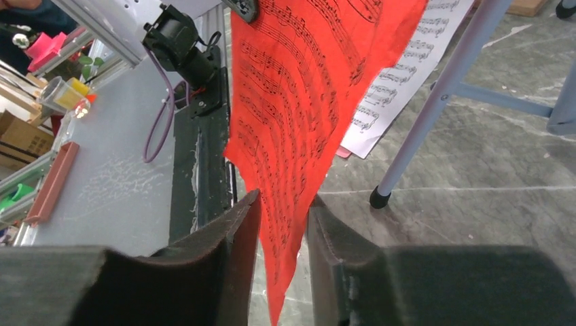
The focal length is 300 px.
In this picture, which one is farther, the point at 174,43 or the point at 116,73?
the point at 116,73

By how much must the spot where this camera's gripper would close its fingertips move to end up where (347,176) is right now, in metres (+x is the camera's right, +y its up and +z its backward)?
(0.073, 0.001, -0.216)

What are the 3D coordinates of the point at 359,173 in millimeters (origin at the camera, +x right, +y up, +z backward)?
(81, -14, -359)

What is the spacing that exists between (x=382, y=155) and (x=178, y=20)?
40.5cm

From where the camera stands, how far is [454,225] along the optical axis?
0.940ft

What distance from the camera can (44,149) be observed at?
7.600ft

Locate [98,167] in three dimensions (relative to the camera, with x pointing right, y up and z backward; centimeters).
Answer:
(-42.9, -1.3, -64.4)

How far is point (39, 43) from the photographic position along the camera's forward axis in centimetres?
118.9

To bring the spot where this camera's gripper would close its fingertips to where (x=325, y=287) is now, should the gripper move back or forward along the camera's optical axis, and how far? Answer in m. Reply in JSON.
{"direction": "back", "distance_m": 0.095}

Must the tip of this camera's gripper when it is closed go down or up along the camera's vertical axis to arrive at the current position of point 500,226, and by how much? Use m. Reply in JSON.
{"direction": "down", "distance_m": 0.041}

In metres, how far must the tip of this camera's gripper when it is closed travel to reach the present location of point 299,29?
0.10

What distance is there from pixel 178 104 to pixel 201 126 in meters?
0.12

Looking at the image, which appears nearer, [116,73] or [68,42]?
[116,73]

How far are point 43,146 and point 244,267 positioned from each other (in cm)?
298.3

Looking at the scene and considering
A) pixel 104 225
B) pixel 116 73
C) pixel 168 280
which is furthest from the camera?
pixel 116 73

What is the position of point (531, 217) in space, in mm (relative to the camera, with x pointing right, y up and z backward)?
(215, -50, -262)

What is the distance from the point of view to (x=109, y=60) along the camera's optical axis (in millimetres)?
961

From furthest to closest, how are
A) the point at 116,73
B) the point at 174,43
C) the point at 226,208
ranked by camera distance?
the point at 116,73 → the point at 174,43 → the point at 226,208

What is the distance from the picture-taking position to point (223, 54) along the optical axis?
0.64 meters

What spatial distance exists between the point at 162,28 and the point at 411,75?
39.7 centimetres

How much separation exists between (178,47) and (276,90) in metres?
0.37

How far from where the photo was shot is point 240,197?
16.73 inches

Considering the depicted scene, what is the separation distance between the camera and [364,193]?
1.130 ft

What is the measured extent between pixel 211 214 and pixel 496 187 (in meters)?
0.35

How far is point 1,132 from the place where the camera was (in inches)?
81.79

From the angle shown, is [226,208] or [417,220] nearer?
[417,220]

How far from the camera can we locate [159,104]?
2.142 ft
